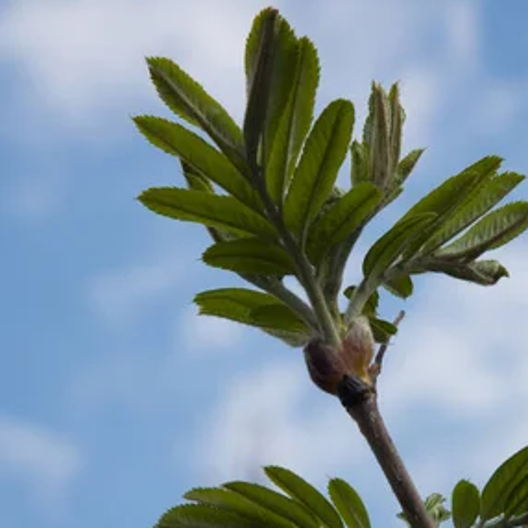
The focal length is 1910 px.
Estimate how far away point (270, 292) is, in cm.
31.6
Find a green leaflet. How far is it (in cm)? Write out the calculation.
Location: (292, 122)
Opposite edges: (274, 200), (312, 45)
Apparent size = √((312 - 274)² + (200 - 45)²) = 160 px
Physical size ≈ 2.6 cm
Distance = focal length × physical size / apparent size = 1910 × 2.6 / 160 = 31.0 cm
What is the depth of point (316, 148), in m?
0.31
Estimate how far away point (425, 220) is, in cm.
30.8
